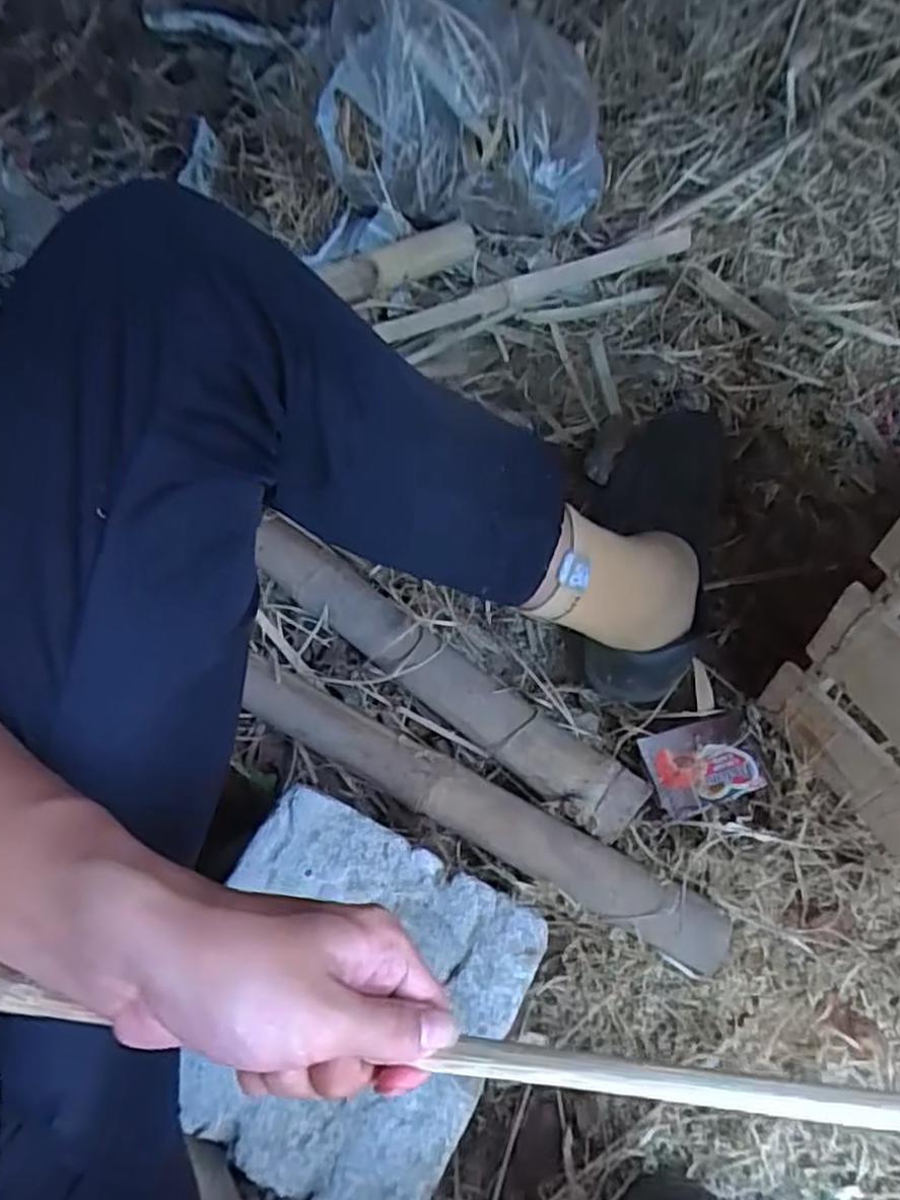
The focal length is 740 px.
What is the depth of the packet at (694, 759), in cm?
57.4
